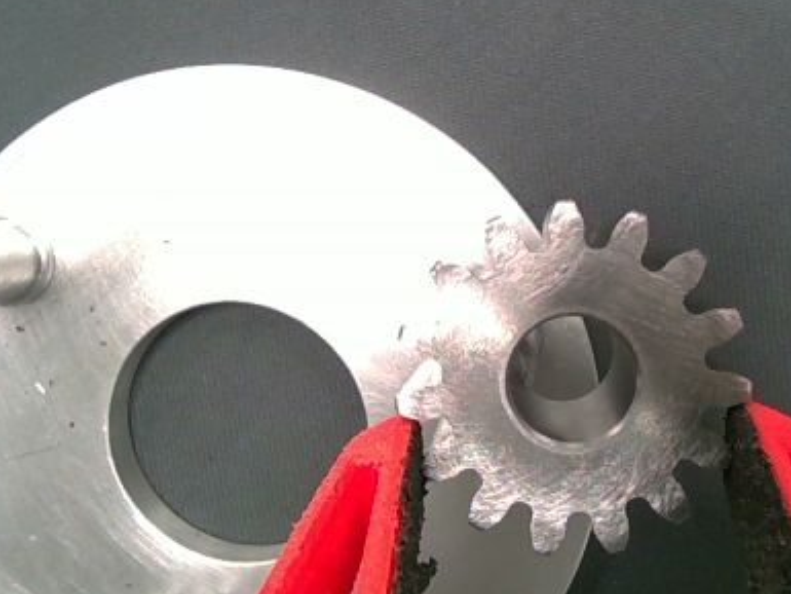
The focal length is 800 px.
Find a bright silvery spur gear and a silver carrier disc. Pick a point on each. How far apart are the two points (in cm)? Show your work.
Bright silvery spur gear: at (563, 455), depth ~ 9.2 cm
Silver carrier disc: at (187, 188), depth ~ 14.4 cm
Offset across the image ~ 7.4 cm
Depth offset = 14.4 - 9.2 = 5.2 cm
Distance = sqrt(offset across the image**2 + depth offset**2) = sqrt(7.4**2 + 5.2**2) = 9.0 cm
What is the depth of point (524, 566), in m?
0.148
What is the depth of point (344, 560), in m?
0.078
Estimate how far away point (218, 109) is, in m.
0.143
